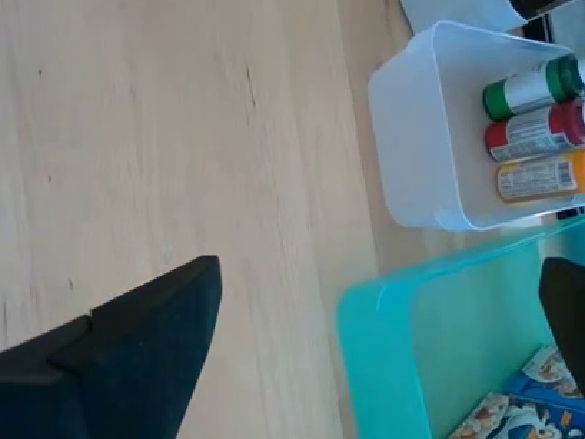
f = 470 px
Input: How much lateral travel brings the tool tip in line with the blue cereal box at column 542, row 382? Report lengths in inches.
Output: The horizontal offset in the image from the tool tip to the blue cereal box at column 542, row 382 is 5.6 in to the right.
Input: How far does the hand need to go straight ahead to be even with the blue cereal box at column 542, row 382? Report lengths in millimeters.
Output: Moving straight along its axis, the tool tip reaches the level of the blue cereal box at column 542, row 382 after 185 mm.
